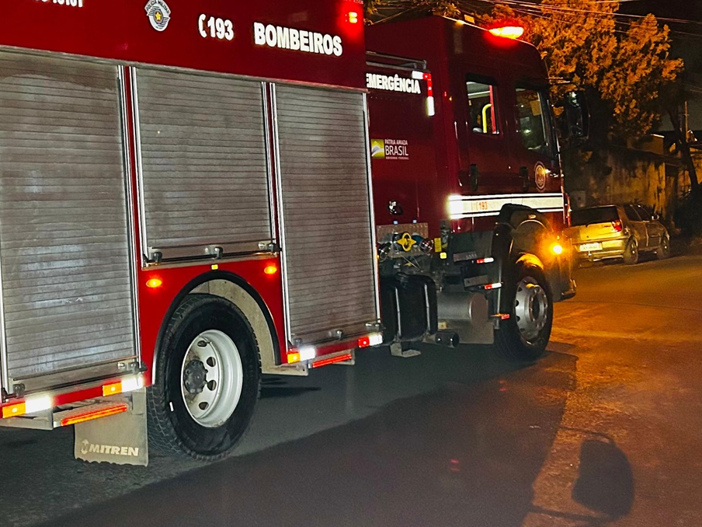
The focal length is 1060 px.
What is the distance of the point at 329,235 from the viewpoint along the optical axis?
8.09m

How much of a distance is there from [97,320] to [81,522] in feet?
3.73

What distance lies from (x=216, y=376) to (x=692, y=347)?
264 inches

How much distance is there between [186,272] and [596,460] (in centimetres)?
300

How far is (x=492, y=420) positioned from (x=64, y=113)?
4.38m

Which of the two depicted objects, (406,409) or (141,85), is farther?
(406,409)

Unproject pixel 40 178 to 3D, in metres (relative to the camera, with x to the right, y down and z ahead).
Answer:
(-1.72, -0.47, 5.72)

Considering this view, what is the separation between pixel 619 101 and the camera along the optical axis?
35.3m

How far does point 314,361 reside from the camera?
7830mm

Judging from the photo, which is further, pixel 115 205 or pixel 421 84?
pixel 421 84

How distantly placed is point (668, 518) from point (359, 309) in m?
3.02

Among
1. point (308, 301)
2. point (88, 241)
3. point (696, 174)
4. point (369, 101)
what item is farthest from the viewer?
point (696, 174)

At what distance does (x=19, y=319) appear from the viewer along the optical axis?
5.56 m

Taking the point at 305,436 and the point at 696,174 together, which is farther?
the point at 696,174

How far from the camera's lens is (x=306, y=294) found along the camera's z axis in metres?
7.77

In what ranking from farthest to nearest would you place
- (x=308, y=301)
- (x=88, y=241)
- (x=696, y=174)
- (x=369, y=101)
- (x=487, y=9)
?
(x=696, y=174)
(x=487, y=9)
(x=369, y=101)
(x=308, y=301)
(x=88, y=241)

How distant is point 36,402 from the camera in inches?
220

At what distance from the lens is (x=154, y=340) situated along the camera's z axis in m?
6.38

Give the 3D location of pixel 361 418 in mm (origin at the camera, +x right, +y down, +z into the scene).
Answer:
(75, 1269, 8814)

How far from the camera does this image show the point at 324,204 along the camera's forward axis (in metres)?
8.07

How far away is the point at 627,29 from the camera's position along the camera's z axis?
1377 inches

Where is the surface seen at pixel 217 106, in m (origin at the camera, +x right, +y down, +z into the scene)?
(-0.90, -1.06, 7.07)

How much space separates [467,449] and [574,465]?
2.54ft
